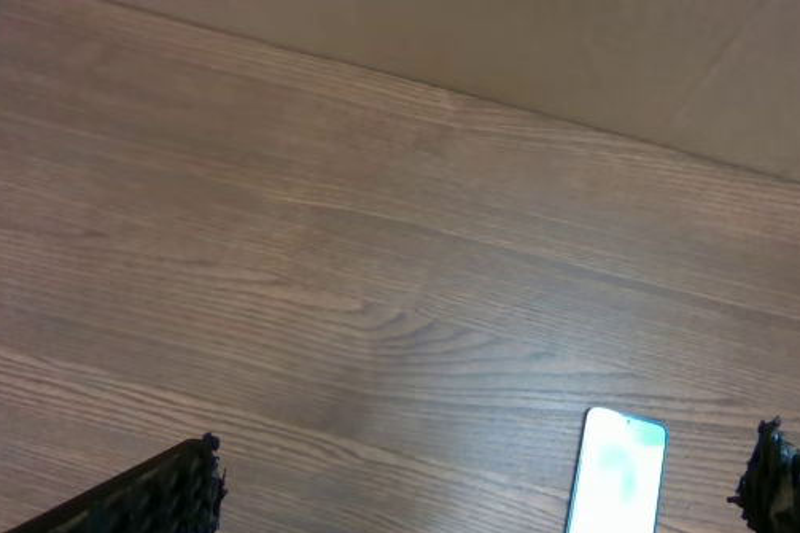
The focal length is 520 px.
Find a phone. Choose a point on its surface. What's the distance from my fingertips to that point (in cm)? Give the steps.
Where the fingertips would meet: at (462, 470), depth ≈ 9.5 cm
Phone: at (617, 509), depth ≈ 44.8 cm
Ahead = object depth - fingertip depth = 44.8 - 9.5 = 35.3 cm
Right of the fingertips ≈ 13.2 cm
Down from the fingertips ≈ 16.0 cm
Distance = √(ahead² + right² + down²) = √(35.3² + 13.2² + 16.0²) = 40.9 cm
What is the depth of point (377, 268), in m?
0.502
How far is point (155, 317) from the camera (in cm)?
46.8
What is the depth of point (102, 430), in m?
0.437
